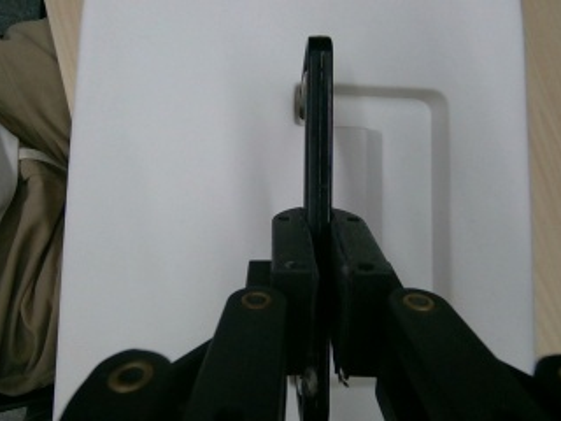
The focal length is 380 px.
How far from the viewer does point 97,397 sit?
5.2 cm

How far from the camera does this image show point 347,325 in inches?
2.96

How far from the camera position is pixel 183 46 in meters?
0.15

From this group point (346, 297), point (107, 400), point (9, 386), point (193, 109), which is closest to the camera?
point (107, 400)

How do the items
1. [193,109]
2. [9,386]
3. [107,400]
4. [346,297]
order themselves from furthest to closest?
[9,386] > [193,109] > [346,297] > [107,400]

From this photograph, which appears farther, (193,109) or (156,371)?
(193,109)

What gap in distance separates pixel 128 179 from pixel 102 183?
0.44 inches

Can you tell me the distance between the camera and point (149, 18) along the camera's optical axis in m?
0.15

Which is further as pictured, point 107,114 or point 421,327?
point 107,114

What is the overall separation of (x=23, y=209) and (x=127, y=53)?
1.054ft

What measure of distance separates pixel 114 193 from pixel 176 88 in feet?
0.16

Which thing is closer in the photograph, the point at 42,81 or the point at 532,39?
the point at 532,39

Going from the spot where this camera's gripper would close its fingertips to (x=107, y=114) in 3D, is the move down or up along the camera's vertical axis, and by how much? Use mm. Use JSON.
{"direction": "up", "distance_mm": 45}

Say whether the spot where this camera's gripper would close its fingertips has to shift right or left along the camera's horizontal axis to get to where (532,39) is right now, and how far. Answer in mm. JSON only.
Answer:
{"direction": "right", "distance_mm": 237}

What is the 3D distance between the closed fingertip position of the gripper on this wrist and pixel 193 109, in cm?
7.1

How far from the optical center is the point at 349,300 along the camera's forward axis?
2.93 inches

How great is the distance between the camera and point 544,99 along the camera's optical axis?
0.36 m

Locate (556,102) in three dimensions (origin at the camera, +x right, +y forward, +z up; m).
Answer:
(0.264, 0.364, 0.103)

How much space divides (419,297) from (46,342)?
0.43 meters

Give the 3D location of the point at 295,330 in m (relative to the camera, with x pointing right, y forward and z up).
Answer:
(0.003, 0.075, -0.024)

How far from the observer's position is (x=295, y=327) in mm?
75

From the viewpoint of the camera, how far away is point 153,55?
0.15m

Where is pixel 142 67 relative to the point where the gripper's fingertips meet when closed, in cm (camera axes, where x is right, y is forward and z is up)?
(-6.3, 3.9, 6.4)

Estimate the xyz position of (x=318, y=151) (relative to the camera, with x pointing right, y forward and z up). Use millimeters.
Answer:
(9, 87, 13)

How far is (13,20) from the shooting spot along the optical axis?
1.02 meters

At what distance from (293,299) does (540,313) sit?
14.16 inches

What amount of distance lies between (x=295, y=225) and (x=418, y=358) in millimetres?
45
